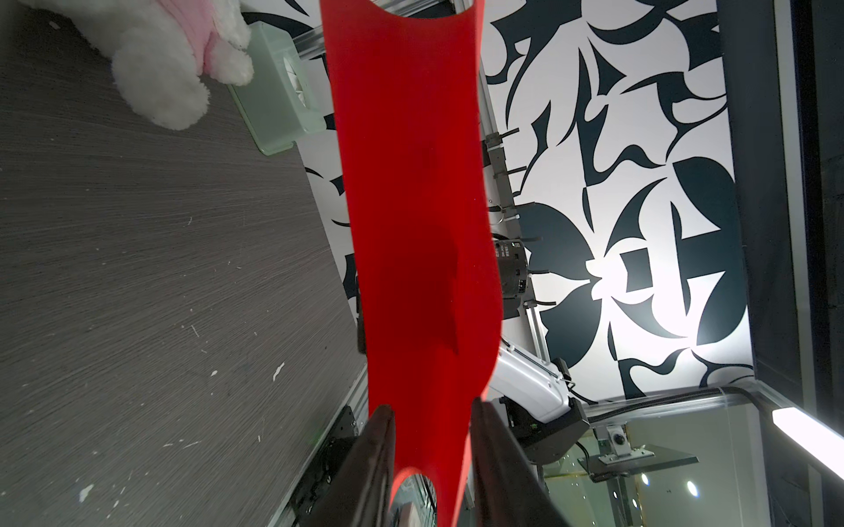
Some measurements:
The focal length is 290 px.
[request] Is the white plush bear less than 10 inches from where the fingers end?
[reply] no
